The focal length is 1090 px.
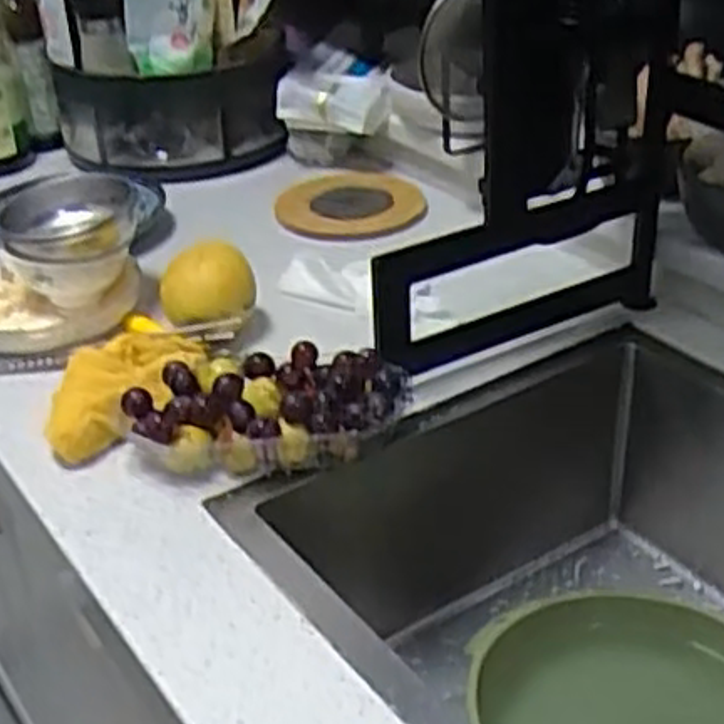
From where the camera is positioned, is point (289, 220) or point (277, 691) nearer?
point (277, 691)

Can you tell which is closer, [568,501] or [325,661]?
[325,661]

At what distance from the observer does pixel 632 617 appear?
82.4 centimetres

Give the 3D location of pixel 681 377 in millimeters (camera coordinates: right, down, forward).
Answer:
(266, 13, 899)

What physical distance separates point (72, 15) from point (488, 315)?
1.895 feet

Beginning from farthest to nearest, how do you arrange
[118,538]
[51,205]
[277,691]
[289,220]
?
[289,220] > [51,205] > [118,538] > [277,691]

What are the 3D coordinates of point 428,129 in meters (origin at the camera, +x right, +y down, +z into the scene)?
(0.072, -0.252, 1.187)

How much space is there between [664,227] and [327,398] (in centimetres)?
38.6

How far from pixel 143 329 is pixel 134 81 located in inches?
15.17

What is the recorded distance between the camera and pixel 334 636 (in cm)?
65.7

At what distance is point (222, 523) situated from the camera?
757 mm

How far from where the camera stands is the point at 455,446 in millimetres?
903

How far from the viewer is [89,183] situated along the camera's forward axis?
3.345 ft

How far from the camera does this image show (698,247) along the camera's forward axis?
36.88 inches

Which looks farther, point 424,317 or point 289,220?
point 289,220

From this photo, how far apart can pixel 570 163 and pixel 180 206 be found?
22.72 inches

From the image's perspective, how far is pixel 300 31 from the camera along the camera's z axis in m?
1.35

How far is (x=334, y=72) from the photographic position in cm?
127.1

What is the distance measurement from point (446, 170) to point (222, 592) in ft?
2.08

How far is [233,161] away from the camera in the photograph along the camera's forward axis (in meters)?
1.25

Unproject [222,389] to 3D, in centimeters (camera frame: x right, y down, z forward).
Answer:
(-10.2, 2.0, 79.8)

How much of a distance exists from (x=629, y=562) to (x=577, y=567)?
1.83 inches

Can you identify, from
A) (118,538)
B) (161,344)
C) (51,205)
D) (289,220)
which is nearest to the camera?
(118,538)
